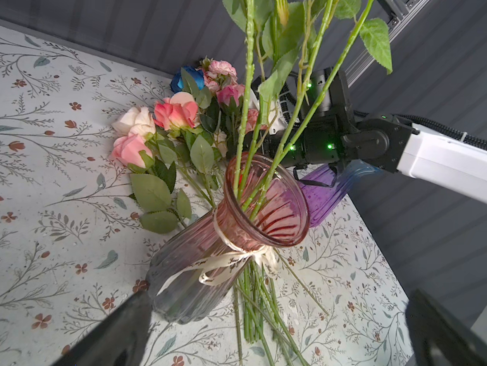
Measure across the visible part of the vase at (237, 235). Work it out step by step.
True size: about 22.2 cm
Edges: (168, 321), (288, 173)
Size in pixels = sqrt((288 - 168)^2 + (321 - 173)^2) = 191 px
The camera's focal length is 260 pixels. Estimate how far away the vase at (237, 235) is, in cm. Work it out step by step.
Distance from the camera = focal length * true size / size in pixels = 260 * 22.2 / 191 = 30.2 cm
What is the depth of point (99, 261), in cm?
31.9
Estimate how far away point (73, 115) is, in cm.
41.3
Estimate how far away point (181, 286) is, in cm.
28.0
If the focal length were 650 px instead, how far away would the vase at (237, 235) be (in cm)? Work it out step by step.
Distance from the camera = focal length * true size / size in pixels = 650 * 22.2 / 191 = 75.5 cm
